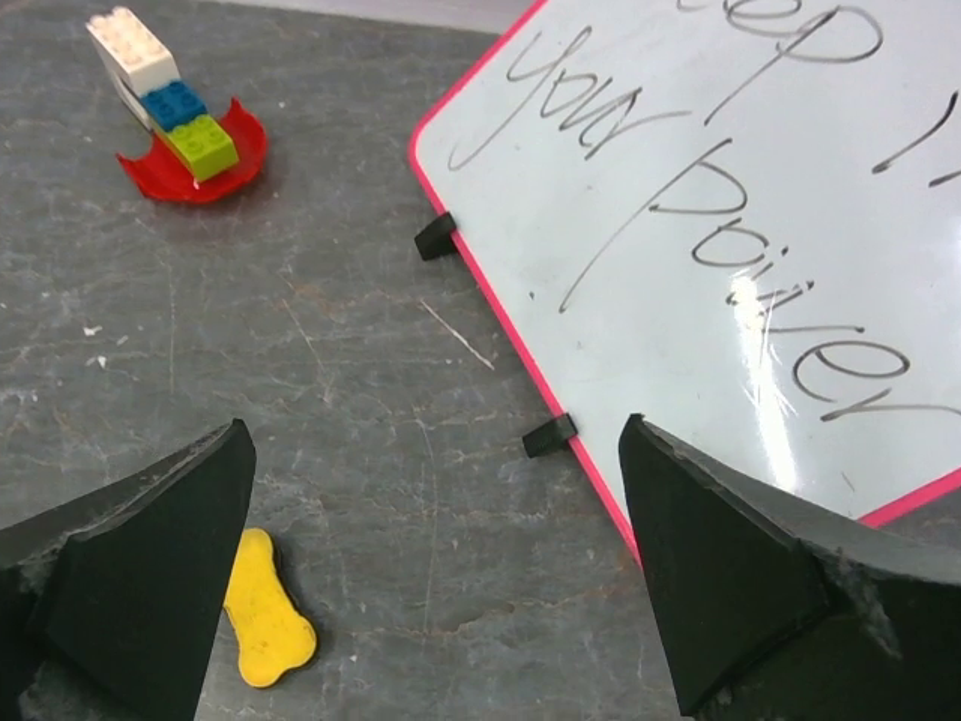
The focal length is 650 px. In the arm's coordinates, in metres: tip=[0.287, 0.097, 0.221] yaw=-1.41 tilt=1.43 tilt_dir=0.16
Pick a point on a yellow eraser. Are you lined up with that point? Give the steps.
Yellow eraser: pixel (275, 634)
Where the gripper would land if lowered vertically: (435, 608)
Offset right in the image ≈ -0.075 m
Offset up in the image ≈ -0.015 m
Image right, in the arm's axes = (cos(yaw), sin(yaw)) = (cos(-1.41), sin(-1.41)) = (0.160, -0.987)
Image up, in the arm's axes = (-sin(yaw), cos(yaw)) = (0.987, 0.160)
Move = offset right × image right + offset up × image up = -0.075 × (0.160, -0.987) + (-0.015) × (0.987, 0.160) = (-0.027, 0.072) m
Target = tip + move = (0.287, 0.097) + (-0.027, 0.072) = (0.260, 0.169) m
Distance to move = √((-0.027)² + 0.072²) = 0.077 m
Lined up (within 0.02 m)? 0.077 ≥ 0.02, so no
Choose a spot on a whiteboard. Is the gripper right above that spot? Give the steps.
Whiteboard: pixel (757, 184)
Where the gripper would land if lowered vertically: (435, 608)
Offset right in the image ≈ 0.157 m
Offset up in the image ≈ 0.173 m
Image right, in the arm's axes = (cos(yaw), sin(yaw)) = (cos(-1.41), sin(-1.41)) = (0.160, -0.987)
Image up, in the arm's axes = (-sin(yaw), cos(yaw)) = (0.987, 0.160)
Move = offset right × image right + offset up × image up = 0.157 × (0.160, -0.987) + 0.173 × (0.987, 0.160) = (0.196, -0.127) m
Target = tip + move = (0.287, 0.097) + (0.196, -0.127) = (0.483, -0.030) m
Distance to move = √(0.196² + (-0.127)²) = 0.234 m
Lined up (within 0.02 m)? 0.234 ≥ 0.02, so no
